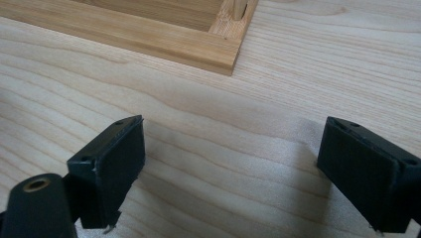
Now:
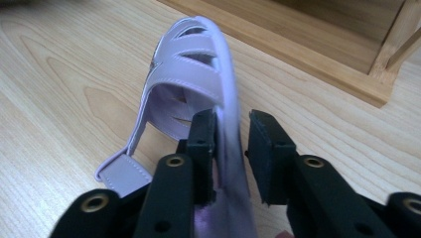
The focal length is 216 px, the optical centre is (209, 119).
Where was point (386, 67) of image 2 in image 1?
[233, 14]
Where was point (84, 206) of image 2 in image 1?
on the gripper
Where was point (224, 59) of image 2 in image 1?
out of view
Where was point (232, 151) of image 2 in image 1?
moved
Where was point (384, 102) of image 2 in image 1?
[231, 66]
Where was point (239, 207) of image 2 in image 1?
out of view
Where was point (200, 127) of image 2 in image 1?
on the gripper
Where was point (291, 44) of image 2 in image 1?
[98, 12]
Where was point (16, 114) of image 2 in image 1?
out of view
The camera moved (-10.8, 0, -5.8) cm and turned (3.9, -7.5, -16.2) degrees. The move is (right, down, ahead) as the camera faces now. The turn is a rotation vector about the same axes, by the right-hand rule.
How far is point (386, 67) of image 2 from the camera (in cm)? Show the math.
Same point in image 1: (233, 14)
Lens distortion: small
Corrected for the turn = (233, 14) rotated by (-3.9, 7.5, 16.2) degrees = (287, 43)
Parallax in x = 287 − 386 = -99 px
Pixels from centre = 287 − 209 = 78 px
Depth = (focal length × move right − pixels from centre × move ahead) ÷ parallax = (216 × (-10.8) − 78 × (-5.8)) ÷ (-99) = (-2332.8 − (-452.4)) ÷ (-99) = -1880.4 ÷ (-99) = 19.0 cm
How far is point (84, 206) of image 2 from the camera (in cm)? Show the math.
Same point in image 1: it moves with the camera, so can't triangulate
Estimated depth ≈ 5.5 cm
